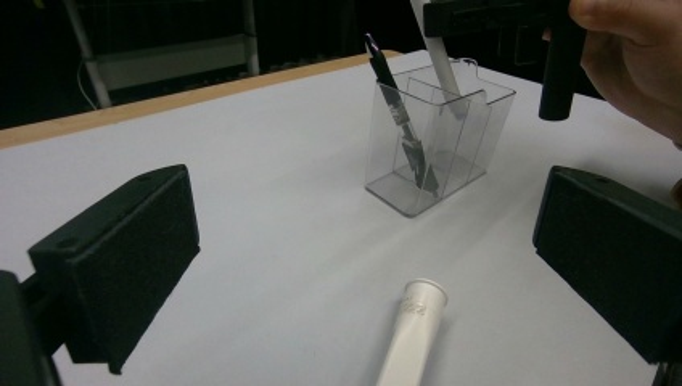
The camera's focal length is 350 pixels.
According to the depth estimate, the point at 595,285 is 73 millimeters from the camera.
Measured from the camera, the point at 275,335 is 205 millimeters away.
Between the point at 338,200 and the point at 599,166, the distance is 300 millimeters.
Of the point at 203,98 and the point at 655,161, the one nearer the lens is the point at 655,161.
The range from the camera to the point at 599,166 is 384 millimeters.
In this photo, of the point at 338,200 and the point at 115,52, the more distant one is the point at 115,52.
